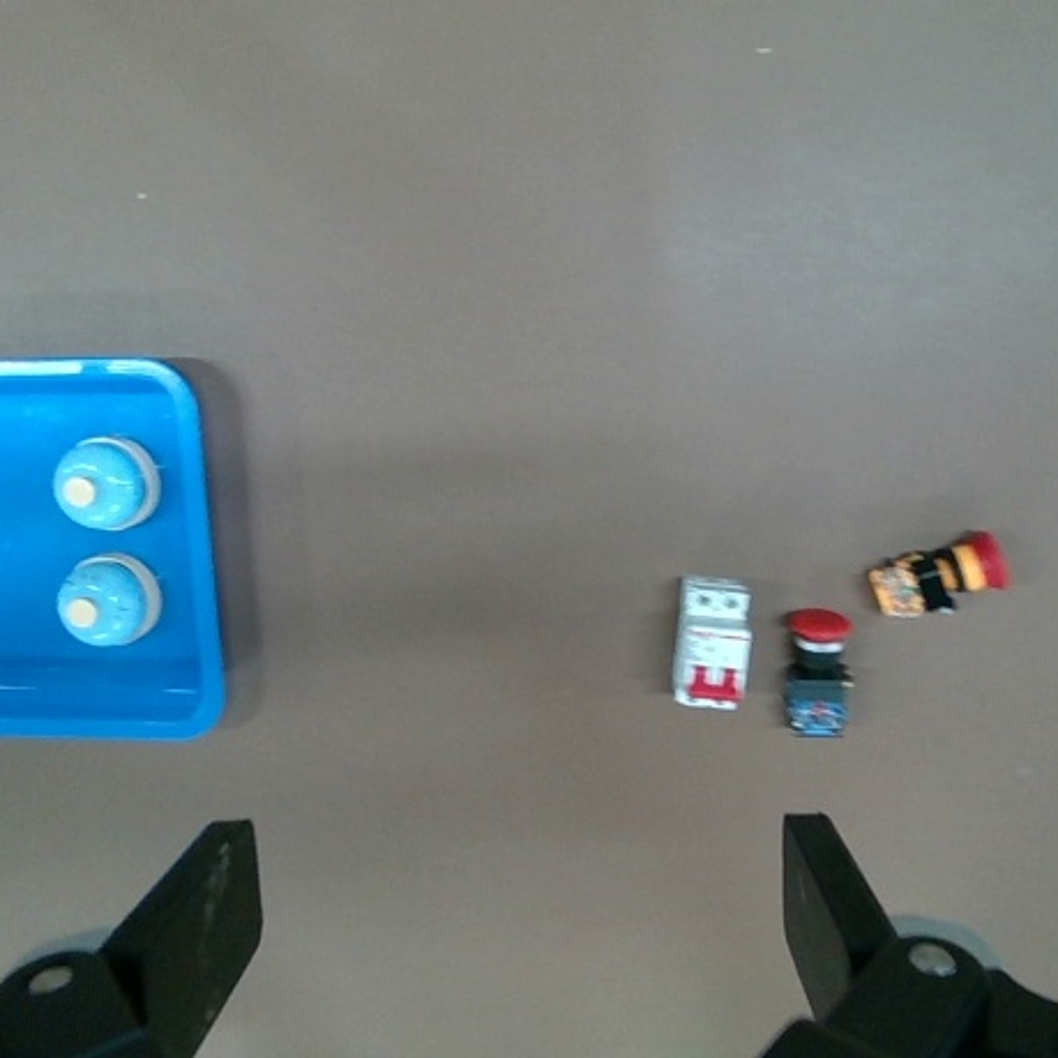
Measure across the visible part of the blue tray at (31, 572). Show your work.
Physical size ≈ 26.5 cm
Opposite edges: (31, 360), (31, 734)
Apparent size = 734 − 360 = 374 px
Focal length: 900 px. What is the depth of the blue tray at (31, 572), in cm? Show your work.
Depth = focal length × physical size / apparent size = 900 × 26.5 / 374 = 63.8 cm
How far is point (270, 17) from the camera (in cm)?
55.1
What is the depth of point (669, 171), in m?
0.55
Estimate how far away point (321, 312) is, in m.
0.58
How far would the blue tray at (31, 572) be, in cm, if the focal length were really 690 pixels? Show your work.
Depth = focal length × physical size / apparent size = 690 × 26.5 / 374 = 48.9 cm
